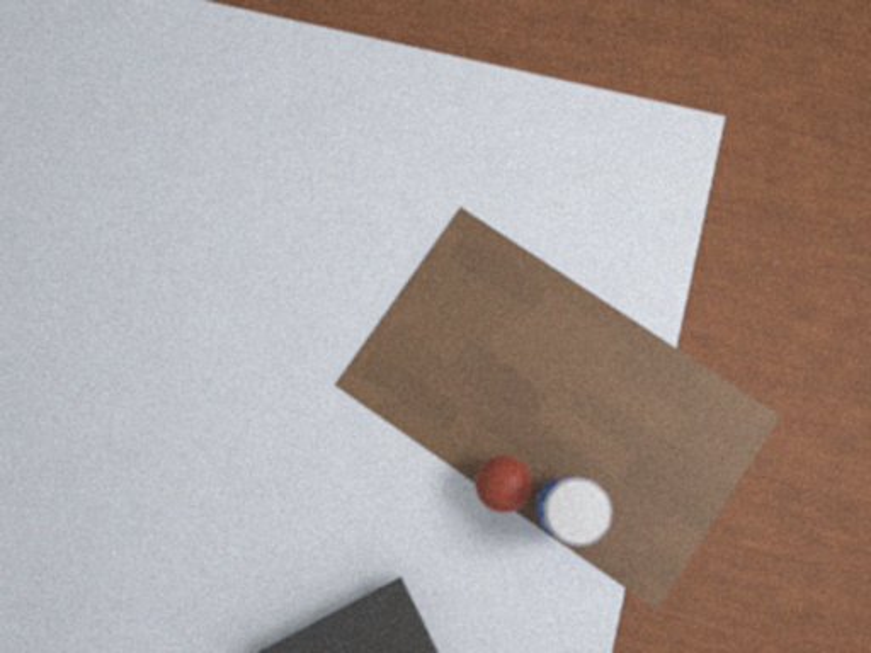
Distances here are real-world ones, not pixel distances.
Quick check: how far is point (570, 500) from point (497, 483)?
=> 4 in
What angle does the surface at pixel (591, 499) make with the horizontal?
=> 1°
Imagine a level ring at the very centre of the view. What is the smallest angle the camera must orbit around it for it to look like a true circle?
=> 9°
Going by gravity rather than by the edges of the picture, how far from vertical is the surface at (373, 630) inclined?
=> 90°
